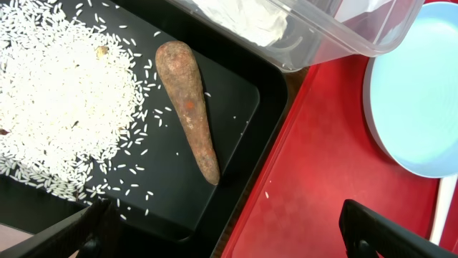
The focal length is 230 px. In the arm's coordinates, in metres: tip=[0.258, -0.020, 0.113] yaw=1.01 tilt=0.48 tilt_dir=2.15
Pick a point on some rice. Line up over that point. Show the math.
Rice: at (57, 100)
Going straight down, the gripper lands at: (201, 165)
Offset right in the picture ≈ -0.115 m
Offset up in the picture ≈ 0.054 m
Picture right, in the arm's axes = (cos(yaw), sin(yaw)) = (cos(1.01), sin(1.01)) = (0.532, 0.847)
Picture up, in the arm's axes = (-sin(yaw), cos(yaw)) = (-0.847, 0.532)
Move = offset right × picture right + offset up × picture up = -0.115 × (0.532, 0.847) + 0.054 × (-0.847, 0.532) = (-0.107, -0.069) m
Target = tip + move = (0.258, -0.020) + (-0.107, -0.069) = (0.151, -0.089) m
Distance to move = √((-0.107)² + (-0.069)²) = 0.127 m
Already lined up (within 0.02 m)? 0.127 ≥ 0.02, so no
